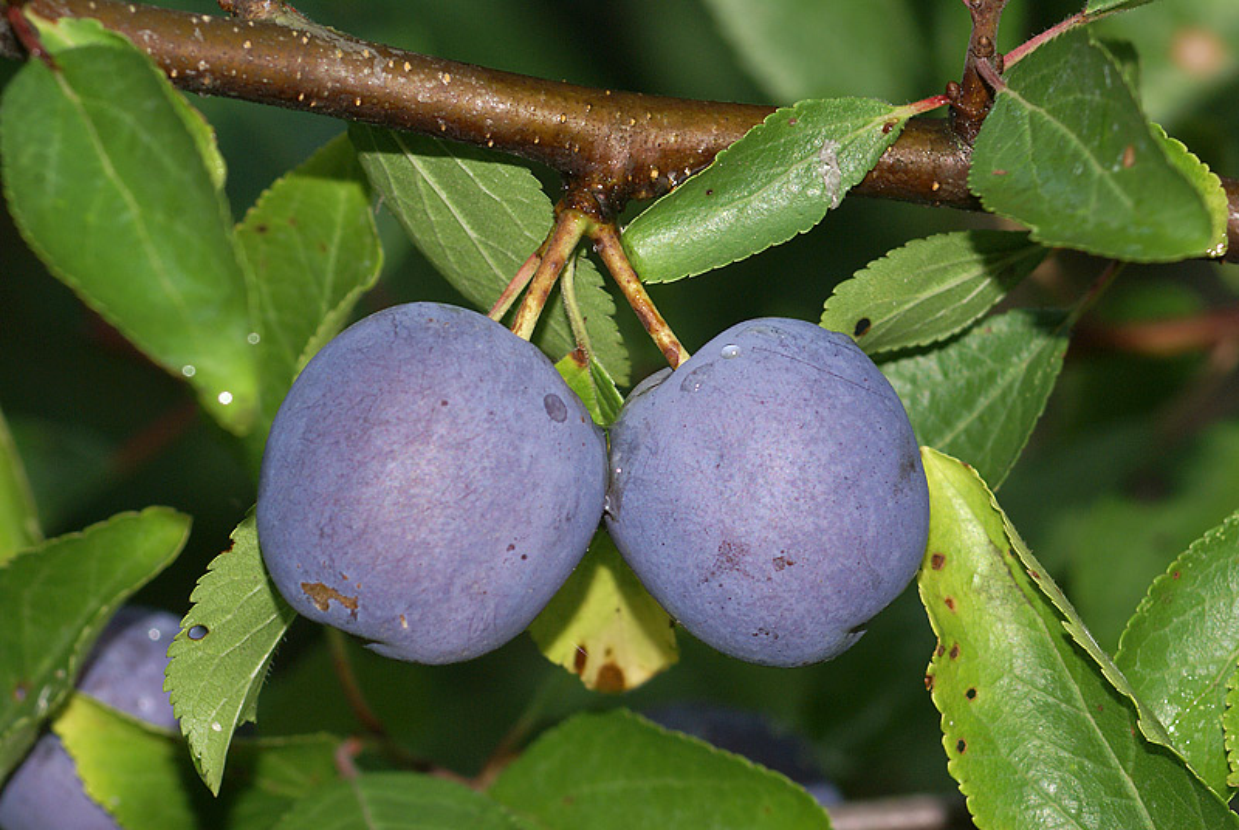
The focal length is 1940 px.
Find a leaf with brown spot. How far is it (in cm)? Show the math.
Location: (606, 624)
Opposite edges: (575, 570), (638, 685)
Size in pixels = √((638 - 575)² + (685 - 570)²) = 131 px
Real size ≈ 1.0 cm
Distance = focal length · real size / size in pixels = 1940 · 1.0 / 131 = 14.8 cm
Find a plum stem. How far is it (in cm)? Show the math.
Location: (635, 291)
Opposite edges: (595, 225), (679, 364)
Size in pixels = √((679 - 595)² + (364 - 225)²) = 162 px
Real size ≈ 1.2 cm
Distance = focal length · real size / size in pixels = 1940 · 1.2 / 162 = 14.4 cm
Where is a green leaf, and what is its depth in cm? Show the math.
Location: (308, 260)
Opposite edges: (268, 418), (339, 137)
Size in pixels = √((339 - 268)² + (418 - 137)²) = 290 px
Real size ≈ 2.5 cm
Distance = focal length · real size / size in pixels = 1940 · 2.5 / 290 = 16.7 cm
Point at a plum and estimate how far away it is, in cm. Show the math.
Location: (428, 485)
Opposite edges: (360, 634), (502, 327)
Size in pixels = √((502 - 360)² + (634 - 327)²) = 338 px
Real size ≈ 2.2 cm
Distance = focal length · real size / size in pixels = 1940 · 2.2 / 338 = 12.6 cm
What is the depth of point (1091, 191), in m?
0.126
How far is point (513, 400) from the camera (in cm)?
12.8
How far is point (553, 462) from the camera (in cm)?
12.8
